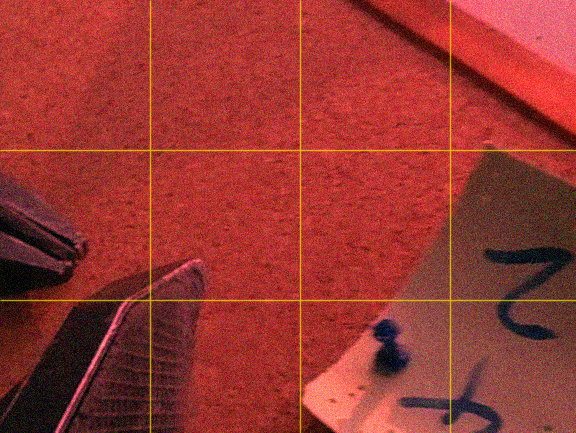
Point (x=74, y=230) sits 6 in from the camera.
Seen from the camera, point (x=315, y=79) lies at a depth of 8 in.
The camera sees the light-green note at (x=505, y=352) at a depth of 5 in.
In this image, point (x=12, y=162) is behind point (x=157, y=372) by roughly 5 in.
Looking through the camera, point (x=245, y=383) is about 6 in away.
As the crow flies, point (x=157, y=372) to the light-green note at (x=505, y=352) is 3 in.
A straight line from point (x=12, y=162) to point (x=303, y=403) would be 5 in long.
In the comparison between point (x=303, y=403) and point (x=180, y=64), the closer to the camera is point (x=303, y=403).
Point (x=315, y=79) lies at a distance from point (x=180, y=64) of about 2 in.
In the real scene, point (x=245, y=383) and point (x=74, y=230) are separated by 2 in, point to point.
